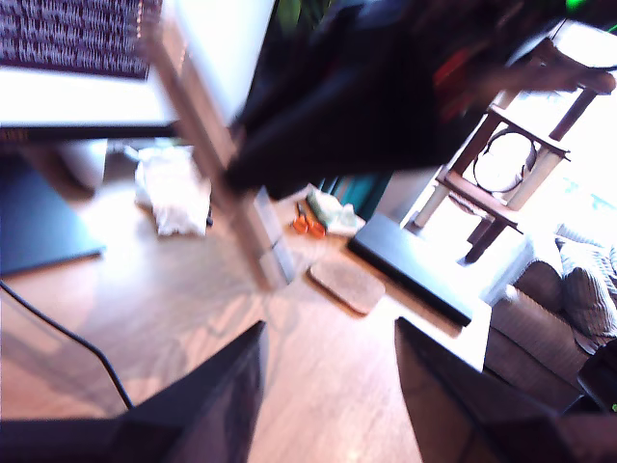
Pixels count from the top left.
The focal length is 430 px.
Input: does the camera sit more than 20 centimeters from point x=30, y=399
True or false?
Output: true
